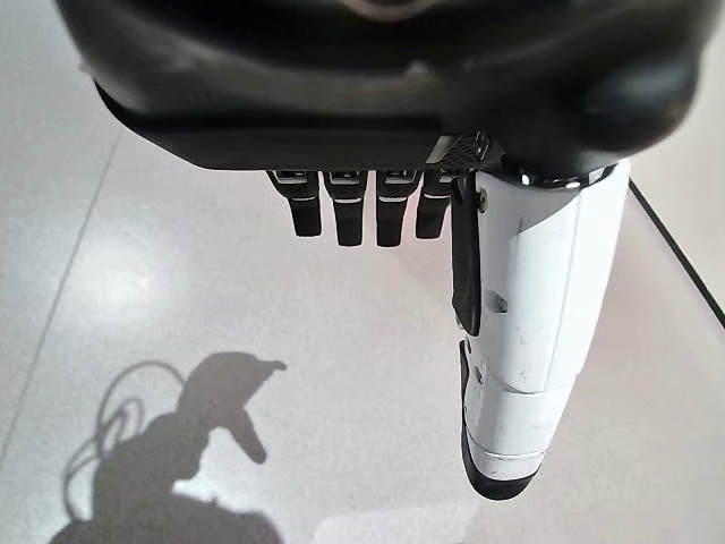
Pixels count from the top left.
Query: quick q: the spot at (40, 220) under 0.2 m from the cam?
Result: No
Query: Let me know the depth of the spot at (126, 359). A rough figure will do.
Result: 0.48 m
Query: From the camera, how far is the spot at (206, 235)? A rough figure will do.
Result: 0.60 m
